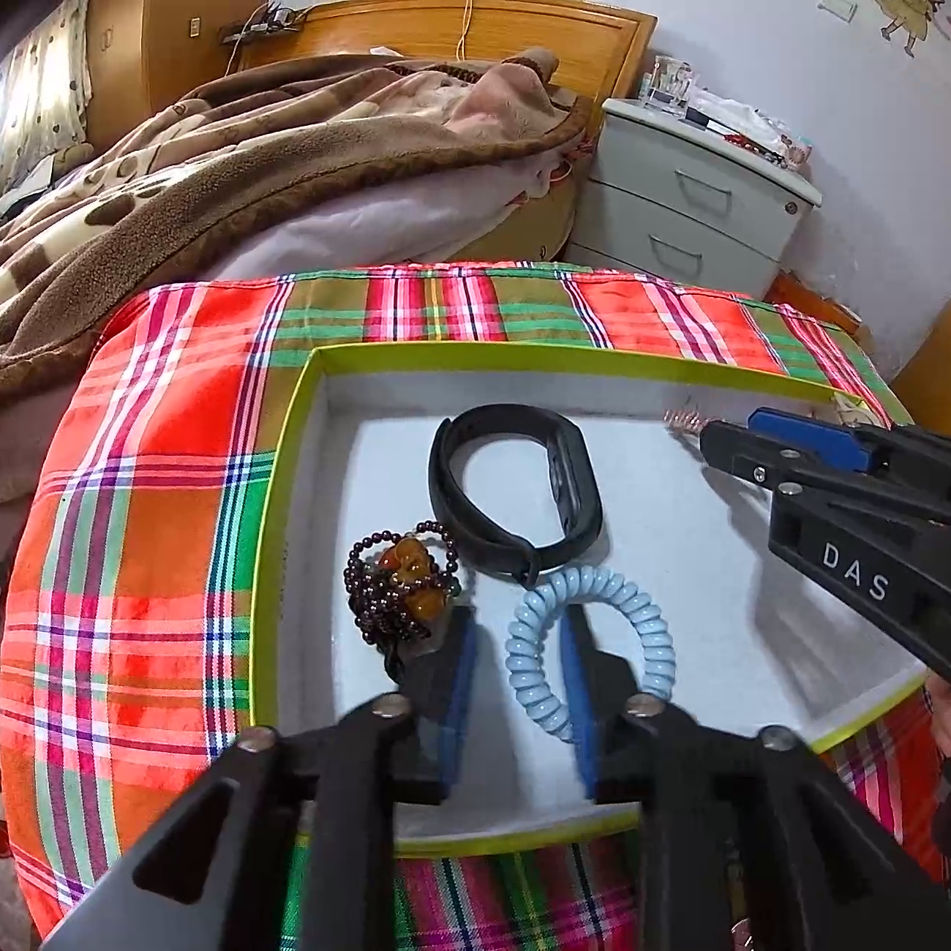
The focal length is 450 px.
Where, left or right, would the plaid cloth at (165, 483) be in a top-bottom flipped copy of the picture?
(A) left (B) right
A
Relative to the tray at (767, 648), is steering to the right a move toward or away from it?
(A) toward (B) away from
A
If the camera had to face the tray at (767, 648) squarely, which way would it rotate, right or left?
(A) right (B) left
A
